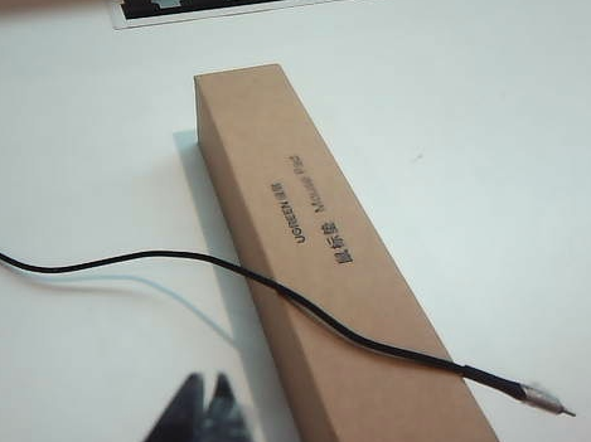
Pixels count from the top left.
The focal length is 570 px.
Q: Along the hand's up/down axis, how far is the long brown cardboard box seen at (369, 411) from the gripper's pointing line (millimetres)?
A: You need 128mm down.
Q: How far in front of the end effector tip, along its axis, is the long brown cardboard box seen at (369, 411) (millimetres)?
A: Roughly 98mm ahead of the tips.
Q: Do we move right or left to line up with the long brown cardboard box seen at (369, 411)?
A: Right.
